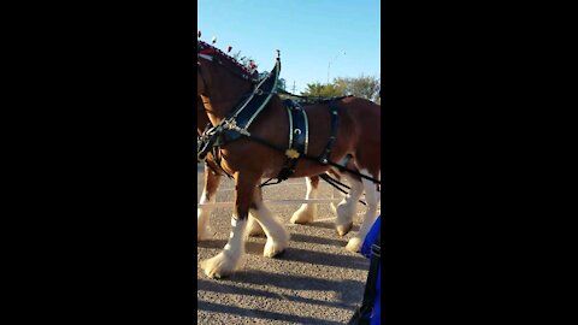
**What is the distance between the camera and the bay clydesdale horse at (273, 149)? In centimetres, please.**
483.5 centimetres

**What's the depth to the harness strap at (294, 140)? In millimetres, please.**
4910 millimetres

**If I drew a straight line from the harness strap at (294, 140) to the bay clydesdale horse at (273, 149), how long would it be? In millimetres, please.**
226 millimetres

